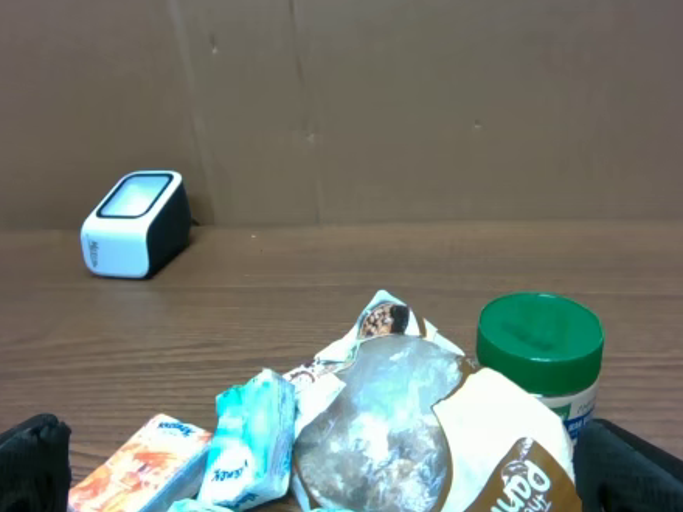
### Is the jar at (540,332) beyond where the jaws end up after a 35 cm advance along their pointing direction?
No

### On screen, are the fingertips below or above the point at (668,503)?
Above

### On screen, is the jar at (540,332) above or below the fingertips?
Above

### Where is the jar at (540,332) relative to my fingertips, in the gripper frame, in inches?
4.4 in right, 3.1 in down, 6.3 in forward

